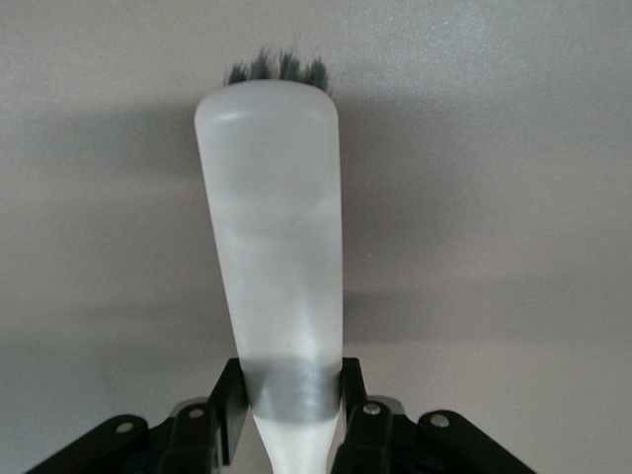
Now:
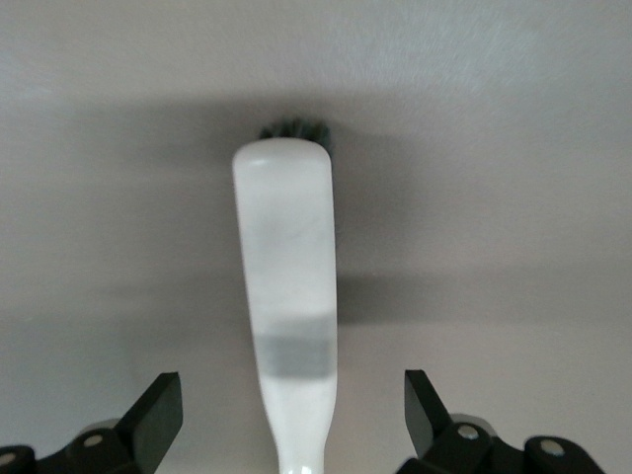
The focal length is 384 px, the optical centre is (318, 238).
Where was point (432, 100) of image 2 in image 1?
[437, 47]
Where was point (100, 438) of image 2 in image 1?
on the gripper
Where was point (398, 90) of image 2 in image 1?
[395, 36]
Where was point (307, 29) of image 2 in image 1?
out of view
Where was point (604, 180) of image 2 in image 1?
out of view
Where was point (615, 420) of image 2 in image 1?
out of view
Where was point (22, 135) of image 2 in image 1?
out of view
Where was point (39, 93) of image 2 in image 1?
out of view
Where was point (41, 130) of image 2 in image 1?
out of view
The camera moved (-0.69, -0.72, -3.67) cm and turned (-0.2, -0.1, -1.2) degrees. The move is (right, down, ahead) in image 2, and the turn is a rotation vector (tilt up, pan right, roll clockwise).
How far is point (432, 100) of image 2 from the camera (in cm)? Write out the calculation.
Match in image 1: (437, 47)
Lens distortion: small
With the camera's turn undone = (437, 47) rotated by (0.2, 0.1, 1.2) degrees = (442, 48)
Disparity in y = 48 - 100 = -52 px
Pixels from centre = 48 - 238 = -190 px
Depth = (focal length * move down - pixels from centre * move ahead) / disparity = (384 * (-0.72) - (-190) * (-3.67)) / (-52) = (-276.48 - 697.3) / (-52) = -973.78 / (-52) = 18.7 cm
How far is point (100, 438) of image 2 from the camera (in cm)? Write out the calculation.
Match in image 1: it moves with the camera, so can't triangulate
Estimated depth ~ 10.3 cm
